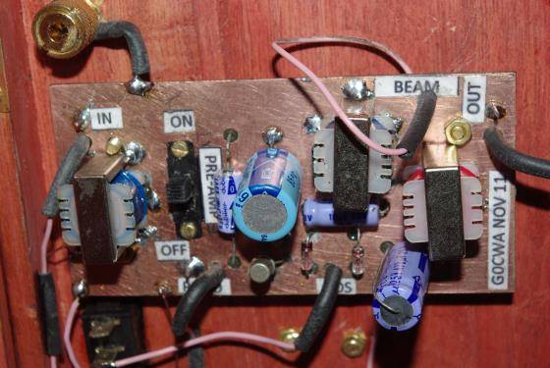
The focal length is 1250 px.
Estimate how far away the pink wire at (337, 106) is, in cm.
27.6
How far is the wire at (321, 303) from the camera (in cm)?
29.9
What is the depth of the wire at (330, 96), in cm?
27.6
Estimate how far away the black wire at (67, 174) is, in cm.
29.2
